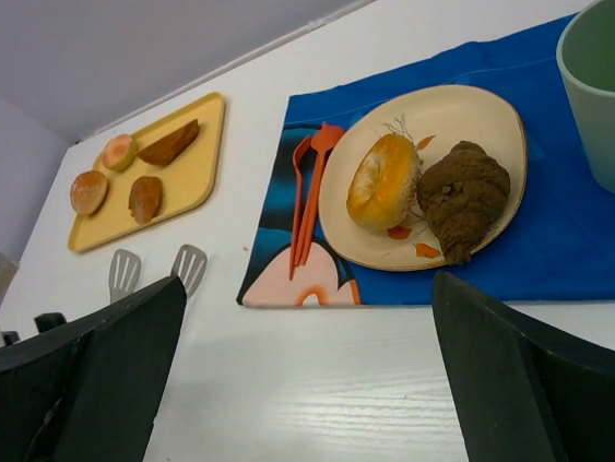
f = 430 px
farther object (the spot at pixel <172, 253> | the spot at pixel <401, 457>): spot at pixel <172, 253>
depth at the spot at pixel <293, 15> (centimeters): 67.5
the spot at pixel <61, 28> z distance from camera (centimeters): 73.0
the spot at pixel <143, 377> range from camera (centimeters): 11.8
